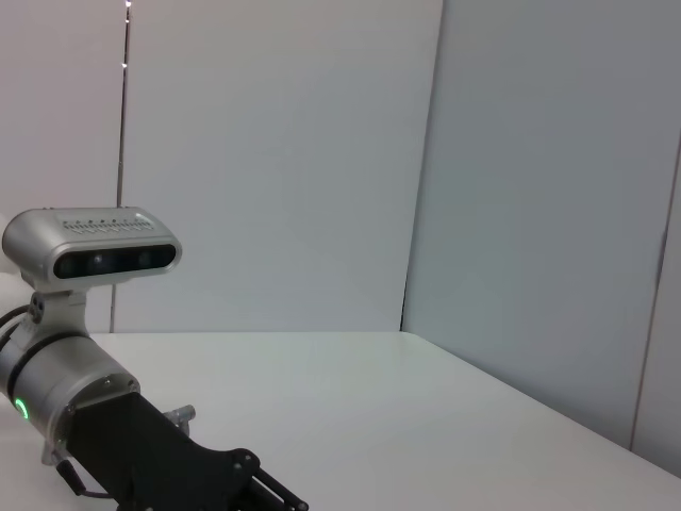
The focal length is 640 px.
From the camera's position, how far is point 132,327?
0.789 meters

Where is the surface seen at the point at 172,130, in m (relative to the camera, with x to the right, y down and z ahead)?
(-0.205, -0.148, 0.758)

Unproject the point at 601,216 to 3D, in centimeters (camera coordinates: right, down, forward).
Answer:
(25.8, -4.1, 65.9)

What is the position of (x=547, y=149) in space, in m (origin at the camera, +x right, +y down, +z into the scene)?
(0.222, -0.119, 0.720)

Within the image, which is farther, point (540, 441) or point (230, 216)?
point (230, 216)

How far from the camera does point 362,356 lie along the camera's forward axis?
2.636 feet

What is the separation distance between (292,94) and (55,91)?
269mm

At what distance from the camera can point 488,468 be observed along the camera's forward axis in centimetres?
52.6

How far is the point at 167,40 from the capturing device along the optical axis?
2.409ft

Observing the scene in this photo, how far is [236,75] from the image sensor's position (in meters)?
0.775

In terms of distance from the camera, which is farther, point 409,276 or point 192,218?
point 409,276

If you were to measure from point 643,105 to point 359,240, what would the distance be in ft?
1.316

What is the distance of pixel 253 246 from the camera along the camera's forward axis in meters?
0.831

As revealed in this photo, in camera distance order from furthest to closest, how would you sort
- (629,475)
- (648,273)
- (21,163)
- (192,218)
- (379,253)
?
(379,253)
(192,218)
(21,163)
(648,273)
(629,475)

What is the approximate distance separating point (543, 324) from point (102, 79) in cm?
55.9

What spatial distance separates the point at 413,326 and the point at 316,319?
148 mm

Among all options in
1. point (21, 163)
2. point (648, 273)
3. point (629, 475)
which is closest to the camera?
point (629, 475)

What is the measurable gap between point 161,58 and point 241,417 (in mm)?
420

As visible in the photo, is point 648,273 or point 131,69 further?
point 131,69

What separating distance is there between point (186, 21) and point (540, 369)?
1.844 feet

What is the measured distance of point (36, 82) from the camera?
2.262 ft

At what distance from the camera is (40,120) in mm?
699

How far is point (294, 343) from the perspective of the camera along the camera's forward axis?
2.699ft
